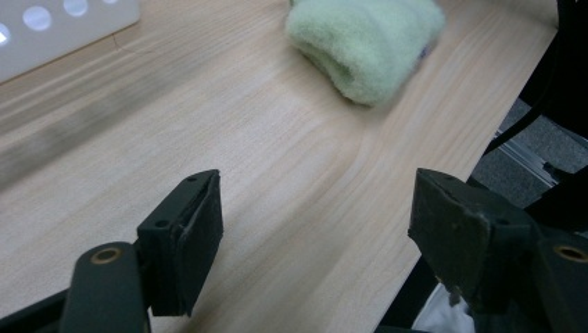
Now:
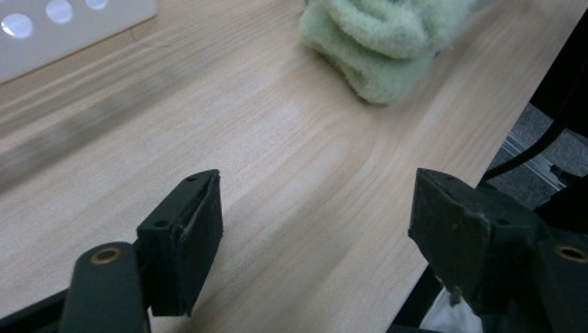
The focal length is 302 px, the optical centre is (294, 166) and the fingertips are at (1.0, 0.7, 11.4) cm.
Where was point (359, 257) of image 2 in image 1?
[344, 262]
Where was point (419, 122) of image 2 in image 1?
[405, 124]
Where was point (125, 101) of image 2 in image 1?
[107, 108]
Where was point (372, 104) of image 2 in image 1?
[357, 105]
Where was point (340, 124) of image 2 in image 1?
[325, 127]
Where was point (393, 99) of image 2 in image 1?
[378, 98]
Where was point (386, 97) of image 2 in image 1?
[371, 96]
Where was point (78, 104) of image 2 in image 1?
[59, 111]
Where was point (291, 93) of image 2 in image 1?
[276, 98]
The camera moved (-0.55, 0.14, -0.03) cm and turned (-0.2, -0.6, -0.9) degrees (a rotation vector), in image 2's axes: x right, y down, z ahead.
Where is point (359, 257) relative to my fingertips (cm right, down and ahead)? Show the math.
Match in image 1: (344, 262)
Lens distortion: small
With the camera's turn undone = (344, 262) rotated by (0.2, 0.6, 0.9) degrees = (346, 262)
Parallax in x = 346 − 359 = -13 px
Pixels from centre = 346 − 294 = 52 px
Depth = (focal length × move right − pixels from centre × move ahead) ÷ parallax = (302 × (-0.55) − 52 × (-0.03)) ÷ (-13) = (-166.1 − (-1.56)) ÷ (-13) = -164.54 ÷ (-13) = 12.7 cm
Right of the camera = (x − centre x) × depth ÷ focal length = (359 − 294) × 12.7 ÷ 302 = 2.7 cm
Down from the camera = (y − centre y) × depth ÷ focal length = (257 − 166) × 12.7 ÷ 302 = 3.8 cm
Offset = (right, down, depth) − fingertips = (2.7, 3.8, 12.7) − (1.0, 0.7, 11.4) = (1.7, 3.1, 1.3) cm
Between the fingers? no
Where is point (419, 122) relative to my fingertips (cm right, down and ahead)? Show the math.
Match in image 1: (405, 124)
Lens distortion: small
With the camera's turn undone = (405, 124) rotated by (0.2, 0.6, 0.9) degrees = (409, 125)
Parallax in x = 409 − 419 = -10 px
Pixels from centre = 409 − 294 = 115 px
Depth = (focal length × move right − pixels from centre × move ahead) ÷ parallax = (302 × (-0.55) − 115 × (-0.03)) ÷ (-10) = (-166.1 − (-3.45)) ÷ (-10) = -162.65 ÷ (-10) = 16.3 cm
Right of the camera = (x − centre x) × depth ÷ focal length = (419 − 294) × 16.3 ÷ 302 = 6.7 cm
Down from the camera = (y − centre y) × depth ÷ focal length = (122 − 166) × 16.3 ÷ 302 = -2.4 cm
Offset = (right, down, depth) − fingertips = (6.7, -2.4, 16.3) − (1.0, 0.7, 11.4) = (5.7, -3.1, 4.9) cm
Between the fingers? no
